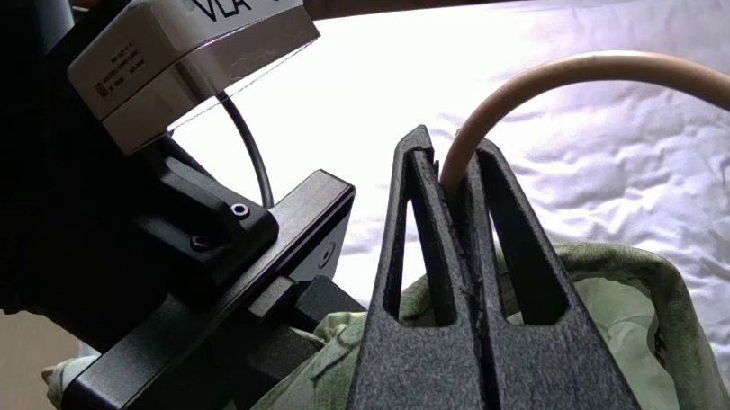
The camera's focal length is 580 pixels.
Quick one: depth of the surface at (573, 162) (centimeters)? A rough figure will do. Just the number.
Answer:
70
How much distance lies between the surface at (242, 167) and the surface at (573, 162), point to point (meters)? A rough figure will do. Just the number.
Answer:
0.40
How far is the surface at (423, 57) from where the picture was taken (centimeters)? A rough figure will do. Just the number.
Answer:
76
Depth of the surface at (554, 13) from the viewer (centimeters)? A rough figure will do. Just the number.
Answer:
82
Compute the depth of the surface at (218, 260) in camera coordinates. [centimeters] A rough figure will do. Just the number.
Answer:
18
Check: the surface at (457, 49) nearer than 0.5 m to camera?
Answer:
no
